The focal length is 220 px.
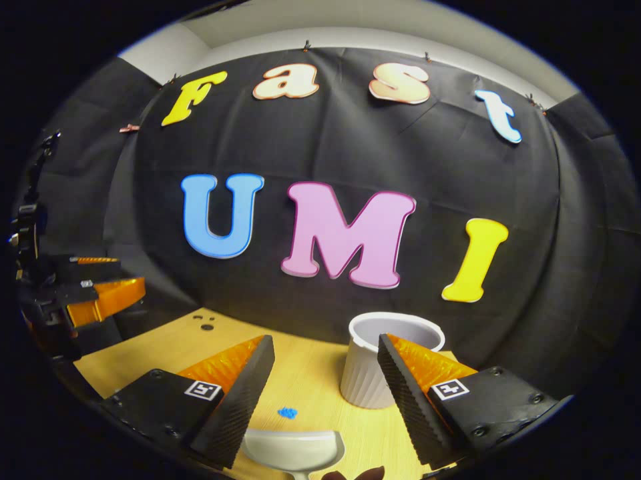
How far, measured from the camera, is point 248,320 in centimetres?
74.6

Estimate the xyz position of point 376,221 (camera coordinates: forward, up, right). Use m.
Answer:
(0.577, 0.058, 0.157)

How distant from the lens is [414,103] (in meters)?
0.485

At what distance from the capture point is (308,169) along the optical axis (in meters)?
0.584

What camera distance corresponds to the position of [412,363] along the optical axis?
92mm

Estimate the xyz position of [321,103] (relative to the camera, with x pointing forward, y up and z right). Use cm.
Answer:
(53.2, 48.1, -0.1)

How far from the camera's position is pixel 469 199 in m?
0.519

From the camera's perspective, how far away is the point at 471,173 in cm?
50.1

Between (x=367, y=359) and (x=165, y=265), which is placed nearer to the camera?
(x=367, y=359)

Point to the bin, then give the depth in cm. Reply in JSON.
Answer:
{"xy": [365, 373], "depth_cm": 35.5}

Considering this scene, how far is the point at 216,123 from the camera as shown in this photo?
0.593 meters

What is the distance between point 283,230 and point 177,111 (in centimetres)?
78.3

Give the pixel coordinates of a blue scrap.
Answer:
(288, 413)

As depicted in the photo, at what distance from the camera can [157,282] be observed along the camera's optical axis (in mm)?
671

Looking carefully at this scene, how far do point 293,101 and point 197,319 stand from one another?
972mm

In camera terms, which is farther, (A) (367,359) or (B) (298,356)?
(B) (298,356)

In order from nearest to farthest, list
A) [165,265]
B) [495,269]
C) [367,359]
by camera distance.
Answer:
1. [367,359]
2. [495,269]
3. [165,265]

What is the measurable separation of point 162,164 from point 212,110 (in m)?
0.308

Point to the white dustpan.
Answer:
(292,450)

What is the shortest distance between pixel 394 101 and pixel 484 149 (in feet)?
1.098
